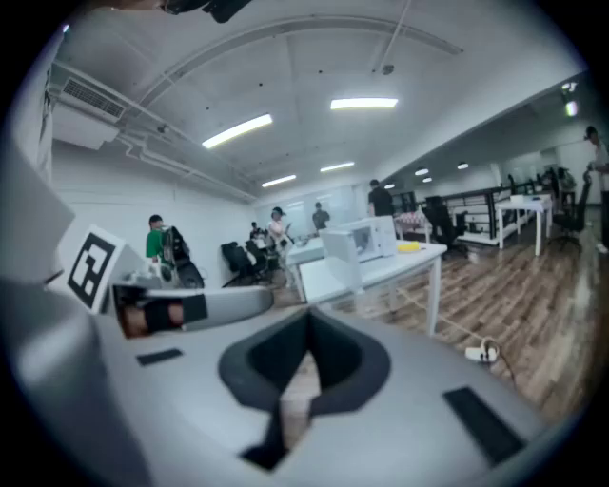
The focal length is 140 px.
Work out how far the microwave at (372, 238) is from point (213, 176). Give it in feet. 15
Could you tell me how far apart point (274, 127) and point (238, 257) really are in feet? 11
camera to point (238, 257) distance pls
Give it in feet. 10
Quick one: point (224, 281) or the microwave at (372, 238), which is farther out from the camera? point (224, 281)
